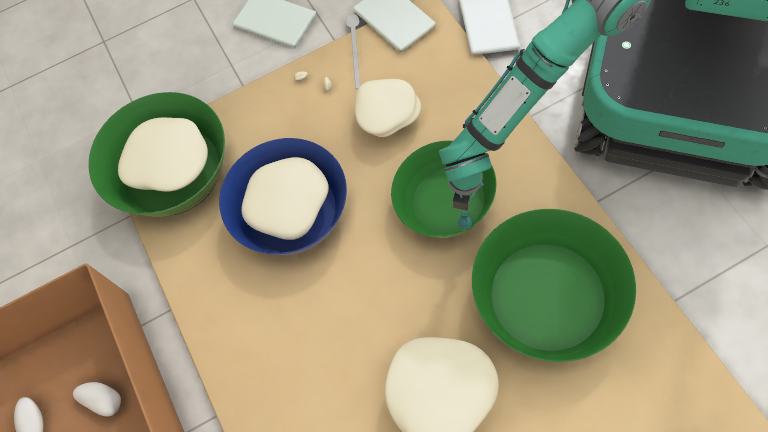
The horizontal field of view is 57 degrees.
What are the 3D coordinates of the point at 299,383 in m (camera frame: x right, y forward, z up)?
(-0.197, 1.653, -0.391)

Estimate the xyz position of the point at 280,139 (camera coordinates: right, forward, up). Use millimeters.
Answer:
(-265, 1815, 196)

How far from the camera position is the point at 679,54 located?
5.354ft

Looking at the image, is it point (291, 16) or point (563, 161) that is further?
point (291, 16)

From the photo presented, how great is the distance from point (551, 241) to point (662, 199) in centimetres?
31.0

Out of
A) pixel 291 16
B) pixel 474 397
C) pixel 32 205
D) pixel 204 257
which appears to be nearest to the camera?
pixel 474 397

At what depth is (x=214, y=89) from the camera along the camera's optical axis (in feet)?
6.687

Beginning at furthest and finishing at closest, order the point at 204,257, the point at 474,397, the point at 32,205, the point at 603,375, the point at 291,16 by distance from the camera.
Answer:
the point at 291,16
the point at 32,205
the point at 204,257
the point at 603,375
the point at 474,397

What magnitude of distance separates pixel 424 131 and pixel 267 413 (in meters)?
0.824

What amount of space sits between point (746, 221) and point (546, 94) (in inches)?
23.39

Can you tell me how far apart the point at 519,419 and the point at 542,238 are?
431 mm

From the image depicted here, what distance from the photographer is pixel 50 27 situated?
2.195m

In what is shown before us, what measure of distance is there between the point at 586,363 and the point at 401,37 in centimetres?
102.1

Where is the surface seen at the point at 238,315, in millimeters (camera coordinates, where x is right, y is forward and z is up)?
(-357, 1736, -244)

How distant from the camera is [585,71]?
1.944 m

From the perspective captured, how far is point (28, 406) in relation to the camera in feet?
5.395

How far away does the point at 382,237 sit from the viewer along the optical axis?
1.785m

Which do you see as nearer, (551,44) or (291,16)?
(551,44)

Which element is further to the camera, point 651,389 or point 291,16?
point 291,16

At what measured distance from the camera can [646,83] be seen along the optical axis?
160.9cm

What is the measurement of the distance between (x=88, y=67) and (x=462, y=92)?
3.663 feet

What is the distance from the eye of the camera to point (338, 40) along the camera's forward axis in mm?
2053

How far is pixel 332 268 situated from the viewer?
176.4cm
